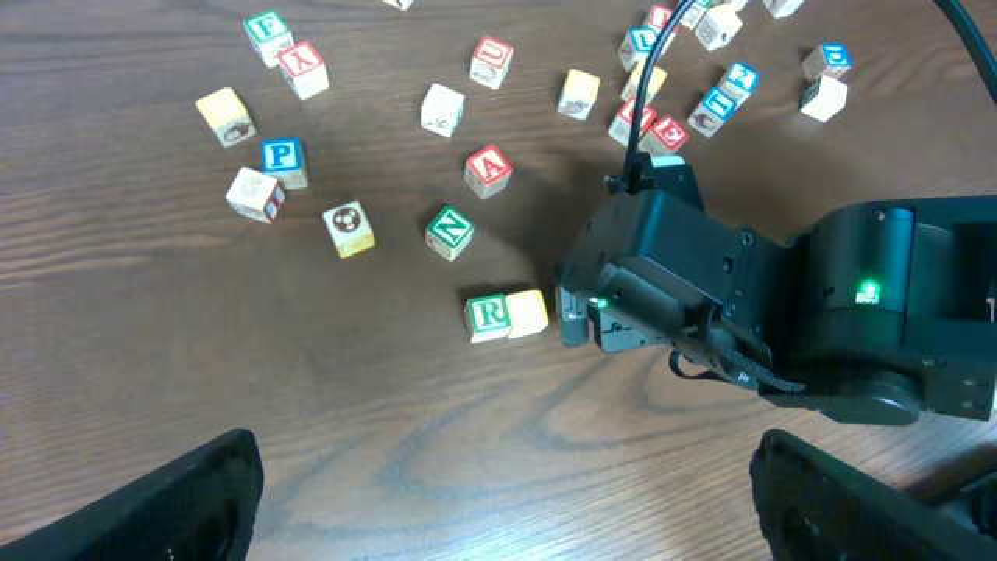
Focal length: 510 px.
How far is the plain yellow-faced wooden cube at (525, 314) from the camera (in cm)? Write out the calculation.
Physical span ~ 3.5 cm
Edges: (521, 291), (529, 334)
Span in the image = sqrt((529 - 521)**2 + (334 - 291)**2) = 44 px
Distance from the camera = focal length * physical span / span in the image = 510 * 3.5 / 44 = 40.6 cm
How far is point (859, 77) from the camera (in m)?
0.59
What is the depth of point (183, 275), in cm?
39.1
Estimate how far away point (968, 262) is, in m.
0.20
